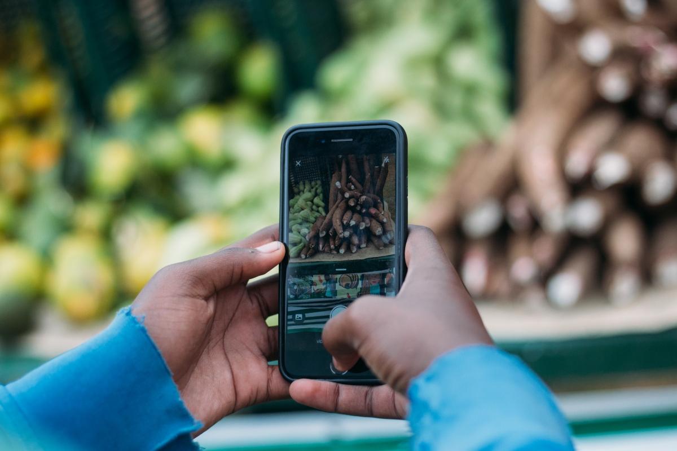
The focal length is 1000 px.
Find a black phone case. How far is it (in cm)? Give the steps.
Location: (398, 223)
Endpoints: (300, 377), (368, 122)
Apparent span = √((368 - 300)² + (377 - 122)²) = 264 px
Actual span ≈ 17.2 cm
Distance = focal length · actual span / apparent span = 1000 · 17.2 / 264 = 65.2 cm
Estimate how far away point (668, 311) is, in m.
0.979
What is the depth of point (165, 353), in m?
0.614
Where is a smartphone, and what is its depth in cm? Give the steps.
Location: (338, 234)
Endpoints: (311, 378), (358, 122)
Apparent span = √((358 - 311)² + (378 - 122)²) = 260 px
Actual span ≈ 17.2 cm
Distance = focal length · actual span / apparent span = 1000 · 17.2 / 260 = 66.2 cm
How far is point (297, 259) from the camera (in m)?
0.667
